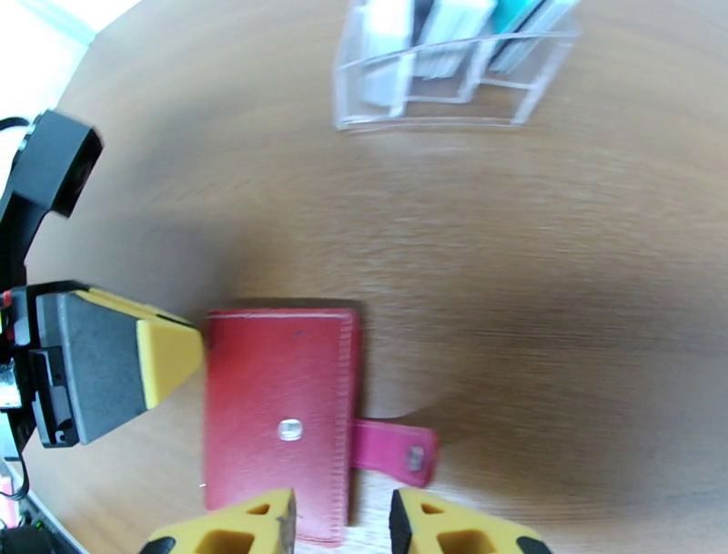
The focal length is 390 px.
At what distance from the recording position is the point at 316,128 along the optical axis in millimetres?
195

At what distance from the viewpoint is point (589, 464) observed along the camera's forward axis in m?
0.13

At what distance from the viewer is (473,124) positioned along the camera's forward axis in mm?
166

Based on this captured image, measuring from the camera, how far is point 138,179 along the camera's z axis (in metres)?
0.24

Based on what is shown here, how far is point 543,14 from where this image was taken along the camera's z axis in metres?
0.09

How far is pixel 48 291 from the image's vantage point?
0.11 metres

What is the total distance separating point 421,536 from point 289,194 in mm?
171

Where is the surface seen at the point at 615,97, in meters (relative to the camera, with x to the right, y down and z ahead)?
(0.136, -0.107, 0.142)

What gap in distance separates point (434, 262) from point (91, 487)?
0.31 metres

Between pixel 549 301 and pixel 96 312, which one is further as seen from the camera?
pixel 549 301

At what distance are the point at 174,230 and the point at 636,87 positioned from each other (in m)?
0.29

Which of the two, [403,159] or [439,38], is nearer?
[439,38]

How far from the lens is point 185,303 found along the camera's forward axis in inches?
8.12

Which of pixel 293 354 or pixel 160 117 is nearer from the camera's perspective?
pixel 293 354

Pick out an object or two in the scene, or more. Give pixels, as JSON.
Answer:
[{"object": "clear stand", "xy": [436, 87]}]

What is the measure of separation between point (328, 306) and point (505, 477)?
0.11m

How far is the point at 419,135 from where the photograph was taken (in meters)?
0.17

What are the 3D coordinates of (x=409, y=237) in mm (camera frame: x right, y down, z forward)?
(22, -28, 169)
